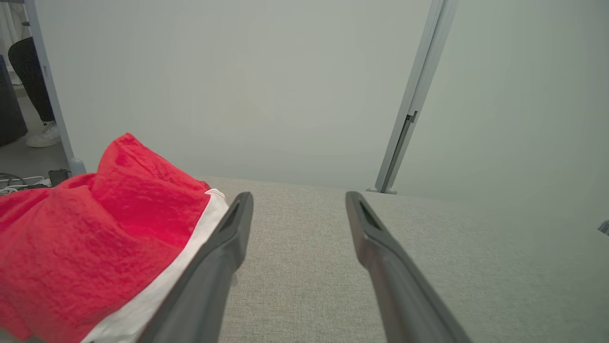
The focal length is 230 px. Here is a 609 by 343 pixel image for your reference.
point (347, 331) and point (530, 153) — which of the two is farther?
point (530, 153)

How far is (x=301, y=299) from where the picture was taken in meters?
0.233

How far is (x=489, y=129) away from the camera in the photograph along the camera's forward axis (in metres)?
0.725

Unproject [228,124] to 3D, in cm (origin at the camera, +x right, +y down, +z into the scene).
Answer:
(-21.4, -12.6, 67.1)

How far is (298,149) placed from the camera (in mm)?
718

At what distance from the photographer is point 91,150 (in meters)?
0.681

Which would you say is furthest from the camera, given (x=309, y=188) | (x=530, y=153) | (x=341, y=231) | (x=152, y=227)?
(x=530, y=153)

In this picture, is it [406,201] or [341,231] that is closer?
[341,231]

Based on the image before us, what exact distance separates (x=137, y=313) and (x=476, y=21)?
2.822 ft

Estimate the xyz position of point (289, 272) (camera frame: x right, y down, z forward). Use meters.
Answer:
(-0.016, 0.114, 0.260)

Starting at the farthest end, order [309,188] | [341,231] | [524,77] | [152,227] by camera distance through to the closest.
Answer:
[524,77] > [309,188] > [341,231] > [152,227]

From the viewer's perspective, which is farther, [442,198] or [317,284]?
[442,198]

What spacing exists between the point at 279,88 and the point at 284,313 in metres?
0.547

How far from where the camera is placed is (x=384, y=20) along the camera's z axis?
0.579 meters

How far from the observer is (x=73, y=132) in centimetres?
65.2

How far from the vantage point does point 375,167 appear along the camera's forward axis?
0.763m

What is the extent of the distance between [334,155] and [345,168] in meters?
0.062

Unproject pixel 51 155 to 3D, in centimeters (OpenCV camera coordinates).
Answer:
(-141.0, -7.6, 124.7)

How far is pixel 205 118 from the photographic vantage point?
66.0 cm

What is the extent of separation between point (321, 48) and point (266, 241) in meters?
0.508

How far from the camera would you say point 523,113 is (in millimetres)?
705

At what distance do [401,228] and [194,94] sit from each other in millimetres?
593

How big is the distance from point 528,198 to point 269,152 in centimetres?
96.0
